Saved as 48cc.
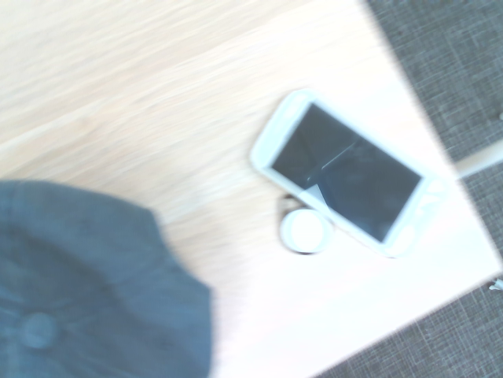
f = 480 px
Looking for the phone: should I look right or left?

right

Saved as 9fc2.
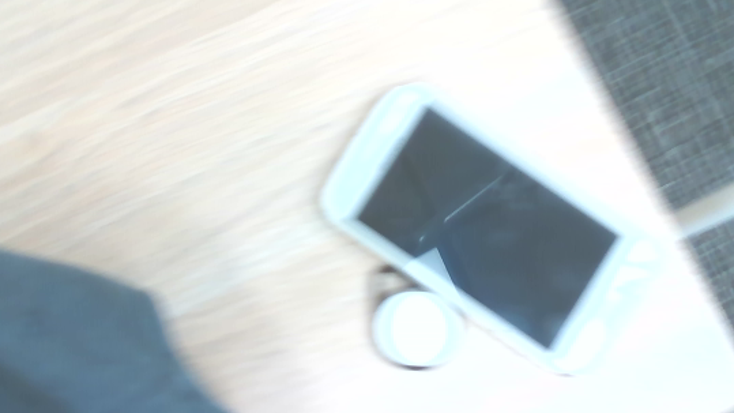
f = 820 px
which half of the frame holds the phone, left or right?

right

